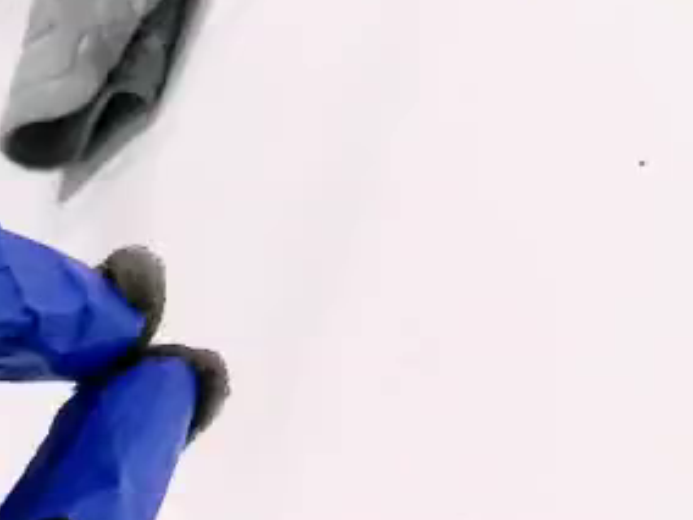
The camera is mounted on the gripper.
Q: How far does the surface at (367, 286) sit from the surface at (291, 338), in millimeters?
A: 23 millimeters.
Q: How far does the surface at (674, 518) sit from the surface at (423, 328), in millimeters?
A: 62 millimeters.
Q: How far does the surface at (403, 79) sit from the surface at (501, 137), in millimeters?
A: 37 millimeters.
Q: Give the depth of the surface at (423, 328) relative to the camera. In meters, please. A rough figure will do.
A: 0.20 meters.
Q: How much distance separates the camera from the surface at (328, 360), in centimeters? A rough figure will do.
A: 22 centimeters.
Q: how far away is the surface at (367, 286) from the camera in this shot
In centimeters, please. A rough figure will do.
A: 21 centimeters.
